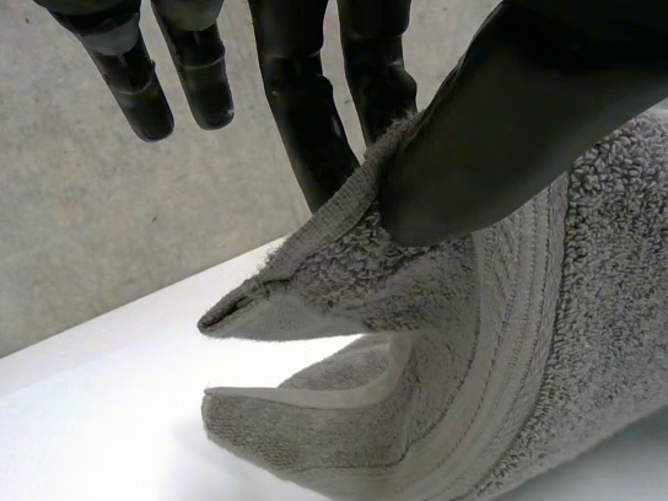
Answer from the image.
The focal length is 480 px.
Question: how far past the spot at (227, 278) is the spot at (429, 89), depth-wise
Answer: about 15.6 cm

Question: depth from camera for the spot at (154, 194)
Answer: about 70.4 cm

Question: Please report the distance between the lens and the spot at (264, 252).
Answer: about 75.6 cm

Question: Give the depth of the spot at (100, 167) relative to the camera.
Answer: about 66.9 cm

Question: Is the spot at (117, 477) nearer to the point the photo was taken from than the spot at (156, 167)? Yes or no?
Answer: yes

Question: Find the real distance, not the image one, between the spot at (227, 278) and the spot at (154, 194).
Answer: about 16.0 cm

